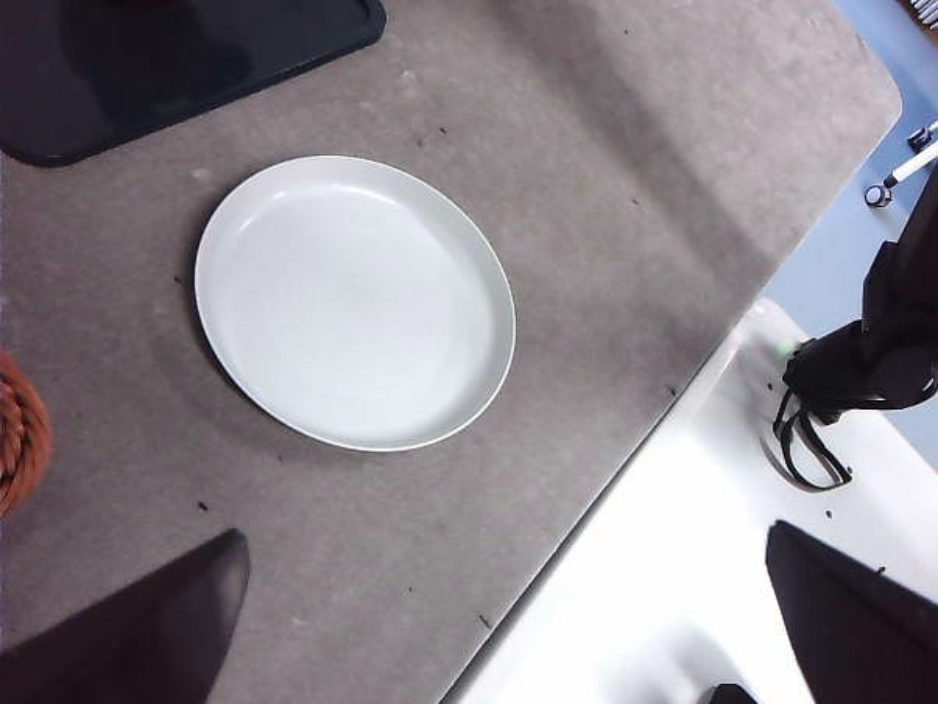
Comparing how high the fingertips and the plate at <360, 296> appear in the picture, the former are lower.
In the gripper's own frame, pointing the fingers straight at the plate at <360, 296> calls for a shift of 9.1cm to the left and 3.4cm down.
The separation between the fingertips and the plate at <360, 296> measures 32.3cm.
